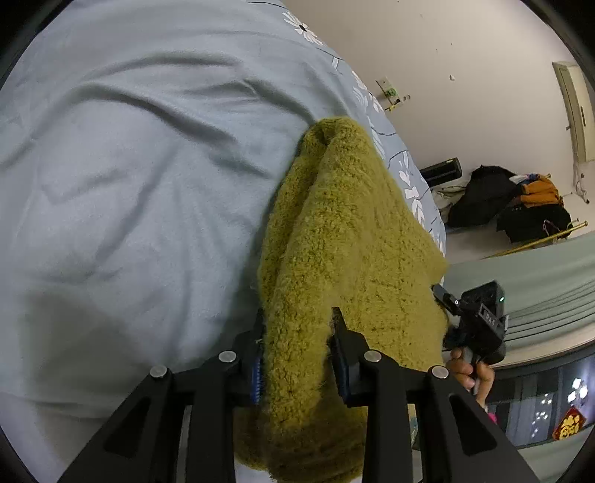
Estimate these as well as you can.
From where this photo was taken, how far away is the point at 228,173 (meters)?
0.136 meters

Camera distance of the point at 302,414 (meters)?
0.071 meters

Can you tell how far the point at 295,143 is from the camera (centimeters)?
17.4 centimeters

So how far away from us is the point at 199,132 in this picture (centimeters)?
11.9 centimeters

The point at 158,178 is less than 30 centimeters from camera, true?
Yes

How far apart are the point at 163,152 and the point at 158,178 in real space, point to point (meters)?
0.017 meters

